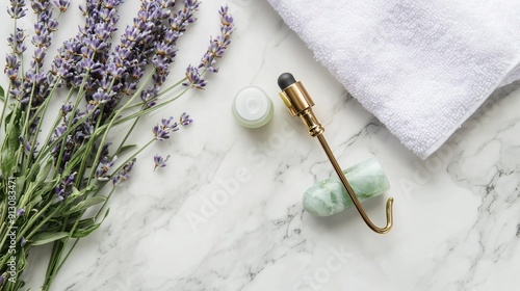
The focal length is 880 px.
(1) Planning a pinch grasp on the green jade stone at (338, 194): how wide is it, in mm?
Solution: 25 millimeters.
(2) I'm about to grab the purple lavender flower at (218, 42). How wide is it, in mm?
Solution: 13 millimeters.
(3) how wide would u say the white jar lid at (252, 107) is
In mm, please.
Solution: 30 millimeters.
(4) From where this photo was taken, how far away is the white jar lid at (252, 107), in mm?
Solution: 626 millimeters.
